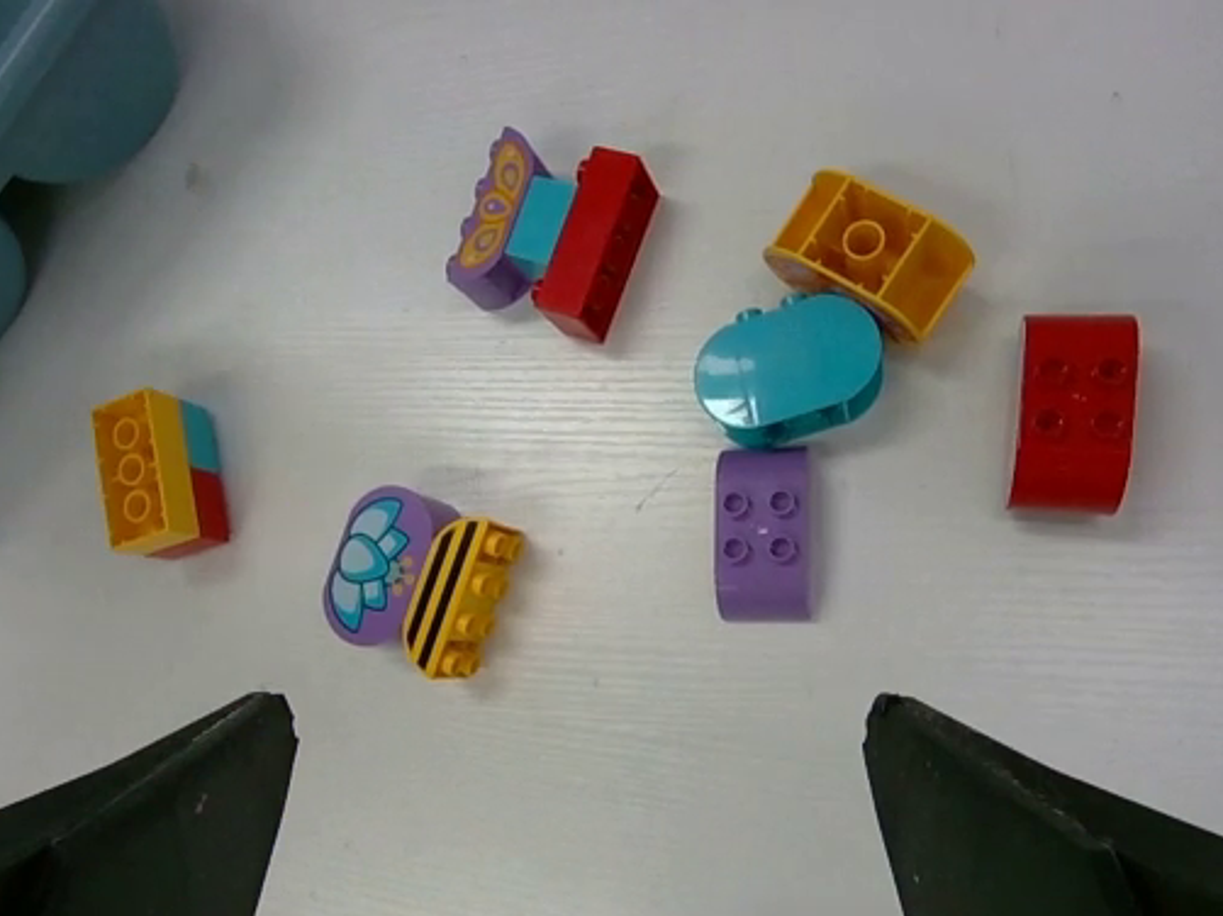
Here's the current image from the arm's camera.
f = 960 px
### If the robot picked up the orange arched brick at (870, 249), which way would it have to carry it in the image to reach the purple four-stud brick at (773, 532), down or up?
down

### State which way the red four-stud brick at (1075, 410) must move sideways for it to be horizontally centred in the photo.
left

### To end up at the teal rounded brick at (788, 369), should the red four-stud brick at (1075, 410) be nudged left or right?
left

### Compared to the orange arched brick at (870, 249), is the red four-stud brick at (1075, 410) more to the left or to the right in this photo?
right

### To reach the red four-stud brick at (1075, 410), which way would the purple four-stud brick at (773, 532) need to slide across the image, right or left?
right

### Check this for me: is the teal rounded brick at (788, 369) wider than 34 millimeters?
Yes

